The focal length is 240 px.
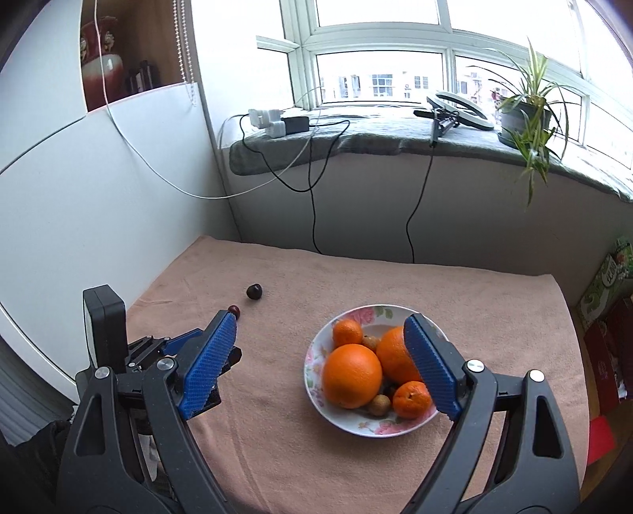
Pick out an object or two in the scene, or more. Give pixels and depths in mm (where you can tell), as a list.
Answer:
- ring light (461,109)
- plate (313,356): 265 mm
- plums (234,310)
- potted plant (526,115)
- oranges (351,380): 214 mm

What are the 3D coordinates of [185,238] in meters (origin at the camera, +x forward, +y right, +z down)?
(0.538, -0.326, -0.028)

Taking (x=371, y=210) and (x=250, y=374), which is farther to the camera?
(x=371, y=210)

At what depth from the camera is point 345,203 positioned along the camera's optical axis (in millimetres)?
554

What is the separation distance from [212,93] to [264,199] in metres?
0.337

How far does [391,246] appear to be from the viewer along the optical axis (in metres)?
0.576

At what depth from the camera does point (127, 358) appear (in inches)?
4.84

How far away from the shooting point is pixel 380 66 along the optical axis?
950 millimetres

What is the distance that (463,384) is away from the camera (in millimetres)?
61

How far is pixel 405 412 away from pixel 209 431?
0.223 meters

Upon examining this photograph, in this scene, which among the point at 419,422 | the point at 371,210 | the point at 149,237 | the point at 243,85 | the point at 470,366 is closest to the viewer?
the point at 470,366

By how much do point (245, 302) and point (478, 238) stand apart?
0.528m

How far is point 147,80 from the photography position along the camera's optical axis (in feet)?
1.860

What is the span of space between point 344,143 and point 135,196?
1.469ft

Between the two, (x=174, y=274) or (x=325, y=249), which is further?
(x=325, y=249)

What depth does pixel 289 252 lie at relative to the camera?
48.7 cm

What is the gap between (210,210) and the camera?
2.025 feet

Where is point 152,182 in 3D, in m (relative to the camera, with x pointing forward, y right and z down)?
(0.418, -0.351, -0.144)
